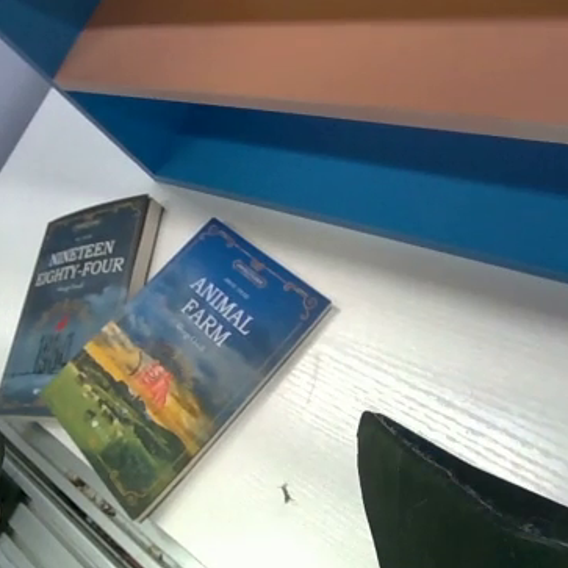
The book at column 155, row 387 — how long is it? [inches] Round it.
Looks like 8 in.
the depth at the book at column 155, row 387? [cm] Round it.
I'd estimate 47 cm.
